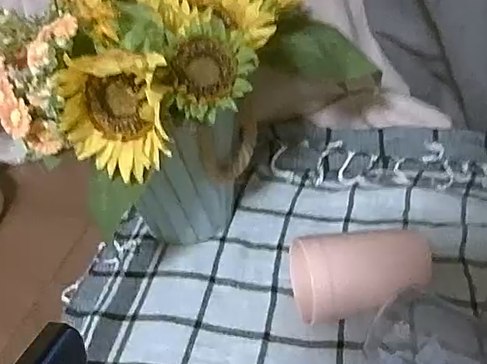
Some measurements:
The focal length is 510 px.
- If a printed copy of the photo were rotated by 180 degrees twice, where would the pink cup be, left or right?
- Right.
- Which side should I shove the pink cup from, left or right, so it slides out of the frame across the closer side edge?
- Left.
